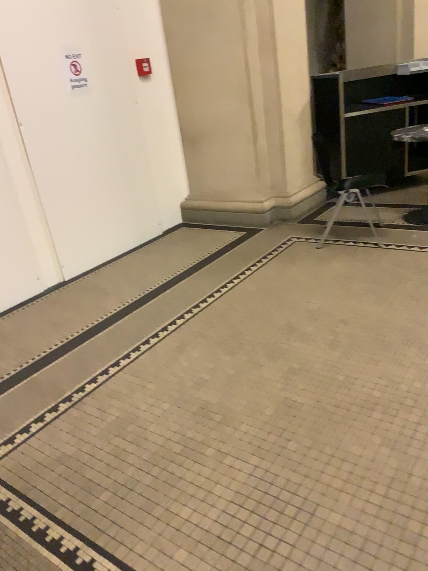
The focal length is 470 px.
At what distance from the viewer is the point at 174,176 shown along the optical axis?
15.7ft

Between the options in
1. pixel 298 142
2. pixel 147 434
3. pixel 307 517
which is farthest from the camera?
pixel 298 142

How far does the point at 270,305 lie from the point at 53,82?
7.65 ft

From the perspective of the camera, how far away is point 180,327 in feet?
9.25

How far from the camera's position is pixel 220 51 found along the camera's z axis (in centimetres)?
408

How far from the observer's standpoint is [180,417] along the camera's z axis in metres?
2.07

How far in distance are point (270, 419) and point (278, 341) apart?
62cm

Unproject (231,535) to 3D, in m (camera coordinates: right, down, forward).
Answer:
(0.06, 0.81, 1.50)

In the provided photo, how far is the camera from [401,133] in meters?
4.60

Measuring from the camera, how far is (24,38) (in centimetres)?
331

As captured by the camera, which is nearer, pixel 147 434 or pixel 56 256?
pixel 147 434

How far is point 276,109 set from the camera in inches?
166

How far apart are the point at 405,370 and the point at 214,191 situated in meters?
2.97

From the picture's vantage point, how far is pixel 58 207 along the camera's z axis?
3717 mm

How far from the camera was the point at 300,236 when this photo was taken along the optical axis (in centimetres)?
401

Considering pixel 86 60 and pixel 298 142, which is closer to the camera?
pixel 86 60

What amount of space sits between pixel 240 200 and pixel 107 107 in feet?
4.80

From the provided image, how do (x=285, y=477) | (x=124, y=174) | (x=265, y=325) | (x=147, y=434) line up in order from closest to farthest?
(x=285, y=477), (x=147, y=434), (x=265, y=325), (x=124, y=174)

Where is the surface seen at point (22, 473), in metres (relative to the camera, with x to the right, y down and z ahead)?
(-0.76, 0.77, 1.89)

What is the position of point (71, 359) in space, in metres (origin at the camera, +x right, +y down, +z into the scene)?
(-0.80, 0.45, 2.67)

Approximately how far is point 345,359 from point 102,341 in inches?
54.9

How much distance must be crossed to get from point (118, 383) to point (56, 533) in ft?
2.79

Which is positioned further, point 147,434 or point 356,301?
point 356,301
